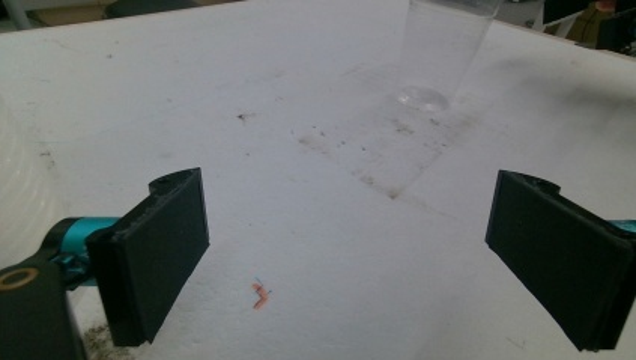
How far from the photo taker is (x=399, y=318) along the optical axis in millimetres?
129

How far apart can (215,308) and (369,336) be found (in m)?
0.059

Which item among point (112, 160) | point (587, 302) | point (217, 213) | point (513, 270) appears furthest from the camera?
point (112, 160)

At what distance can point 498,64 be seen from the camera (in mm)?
377

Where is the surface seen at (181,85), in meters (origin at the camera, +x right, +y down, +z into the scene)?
(-0.107, -0.074, 0.255)

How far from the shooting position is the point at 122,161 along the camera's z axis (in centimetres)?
18.0

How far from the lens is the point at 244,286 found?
13.2cm

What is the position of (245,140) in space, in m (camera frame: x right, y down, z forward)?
(-0.046, -0.025, 0.208)

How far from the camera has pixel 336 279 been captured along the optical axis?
139mm

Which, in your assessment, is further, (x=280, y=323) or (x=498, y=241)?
(x=280, y=323)

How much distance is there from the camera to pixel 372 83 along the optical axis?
0.971 ft

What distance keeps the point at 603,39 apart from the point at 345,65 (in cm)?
21.9

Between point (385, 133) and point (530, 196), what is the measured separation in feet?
0.502

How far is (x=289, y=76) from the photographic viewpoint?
288mm

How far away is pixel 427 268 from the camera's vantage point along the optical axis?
0.488ft

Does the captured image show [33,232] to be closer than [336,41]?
Yes

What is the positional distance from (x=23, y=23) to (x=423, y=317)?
1.801m
